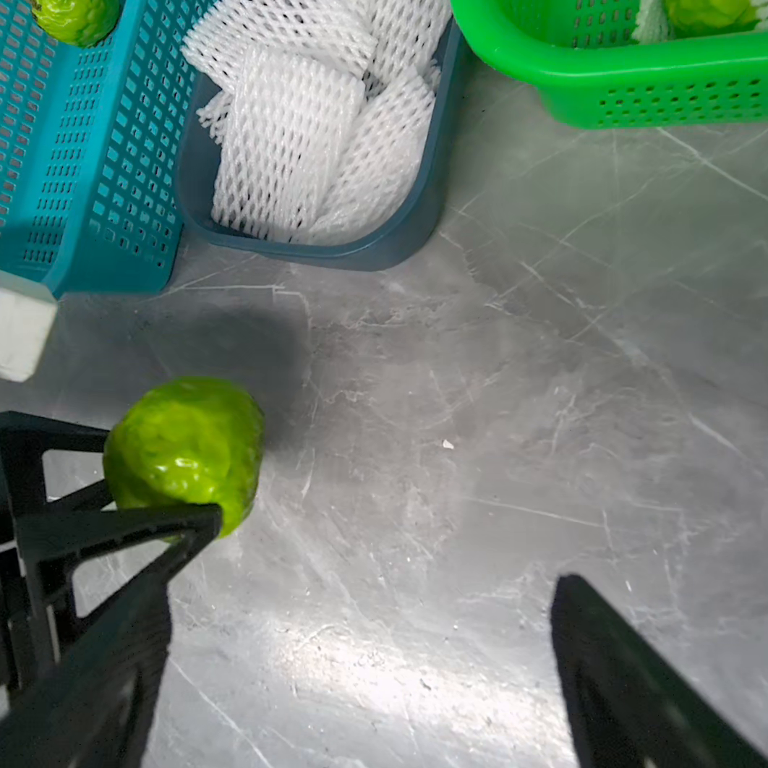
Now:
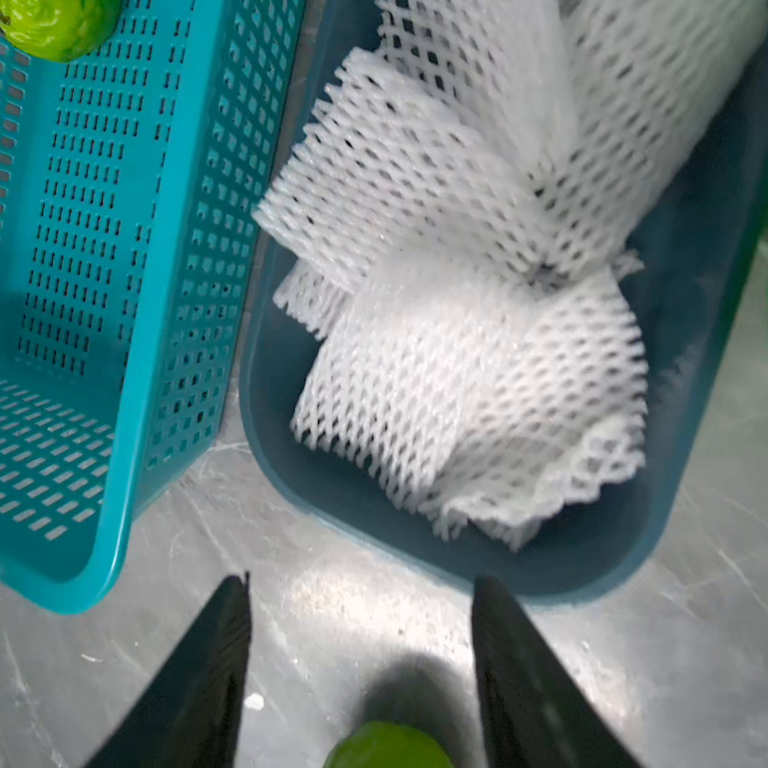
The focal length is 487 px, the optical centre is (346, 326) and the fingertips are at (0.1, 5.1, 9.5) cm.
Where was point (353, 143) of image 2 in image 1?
[244, 3]
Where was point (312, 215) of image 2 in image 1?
[218, 47]
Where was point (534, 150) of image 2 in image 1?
out of view
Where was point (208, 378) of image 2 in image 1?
[161, 223]
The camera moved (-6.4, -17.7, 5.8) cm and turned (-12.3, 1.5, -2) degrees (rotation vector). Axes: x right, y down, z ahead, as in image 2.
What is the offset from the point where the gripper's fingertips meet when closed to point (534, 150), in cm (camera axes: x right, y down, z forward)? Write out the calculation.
Match in image 1: out of view, so can't triangulate
Estimated depth: about 16.7 cm
Right of the camera: about 6.4 cm
Down from the camera: about -5.6 cm
Offset = (right, down, depth) - fingertips = (6.4, -5.6, 16.7) - (0.1, 5.1, 9.5) = (6.3, -10.7, 7.2) cm
Between the fingers? no
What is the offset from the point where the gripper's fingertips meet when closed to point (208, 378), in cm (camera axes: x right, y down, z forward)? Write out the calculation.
Match in image 1: (161, 223)
Lens distortion: small
Without the rotation = (161, 223) rotated by (12.3, -1.5, 2) degrees = (138, 97)
Disparity in y = 97 - 378 = -281 px
Pixels from centre = 97 - 326 = -229 px
Depth = (focal length * move down - pixels from centre * move ahead) / disparity = (487 * (-17.7) - (-229) * 5.8) / (-281) = (-8619.9 - (-1328.2)) / (-281) = -7291.7 / (-281) = 25.9 cm
Right of the camera: about -7.3 cm
Down from the camera: about 2.6 cm
Offset = (right, down, depth) - fingertips = (-7.3, 2.6, 25.9) - (0.1, 5.1, 9.5) = (-7.4, -2.5, 16.4) cm
Between the fingers? no
